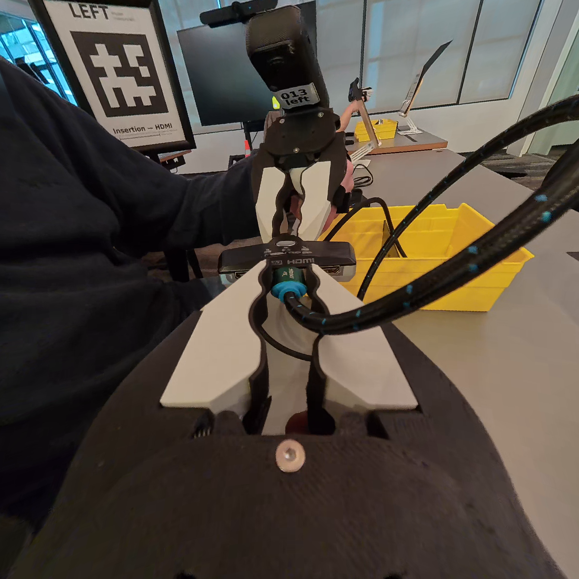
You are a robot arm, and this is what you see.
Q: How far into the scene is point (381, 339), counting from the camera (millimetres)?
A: 83 mm
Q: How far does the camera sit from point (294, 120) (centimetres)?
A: 24.7 cm
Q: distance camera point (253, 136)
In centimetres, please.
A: 407.7 cm
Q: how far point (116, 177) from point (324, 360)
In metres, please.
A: 0.430 m
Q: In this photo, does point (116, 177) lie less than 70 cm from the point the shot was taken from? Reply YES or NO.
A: YES
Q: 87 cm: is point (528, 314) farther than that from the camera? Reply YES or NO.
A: NO
